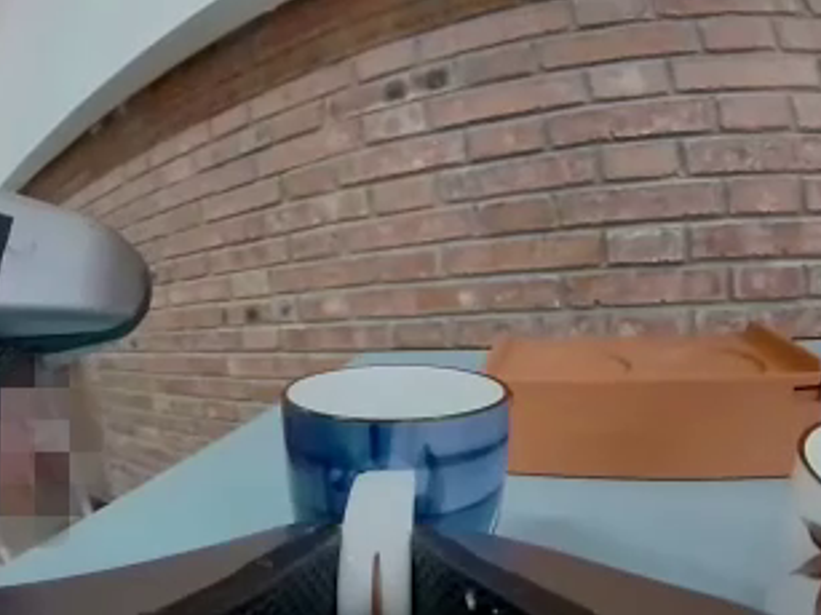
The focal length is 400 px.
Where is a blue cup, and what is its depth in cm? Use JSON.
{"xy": [338, 423], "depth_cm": 11.3}
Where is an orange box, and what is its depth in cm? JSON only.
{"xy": [629, 405], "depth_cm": 23.5}
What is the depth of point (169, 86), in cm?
81.8
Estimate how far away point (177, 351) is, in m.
0.982
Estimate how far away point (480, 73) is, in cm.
53.8
